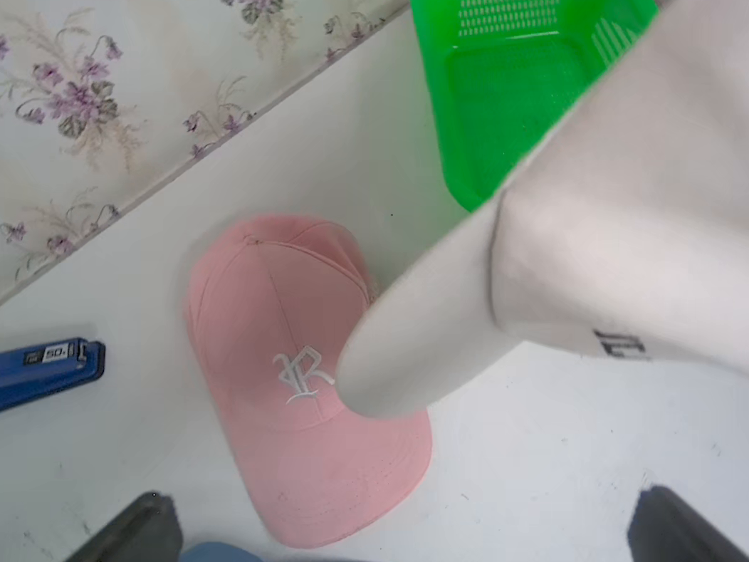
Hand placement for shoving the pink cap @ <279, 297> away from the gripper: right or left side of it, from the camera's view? right
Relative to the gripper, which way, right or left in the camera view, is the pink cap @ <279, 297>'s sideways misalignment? left
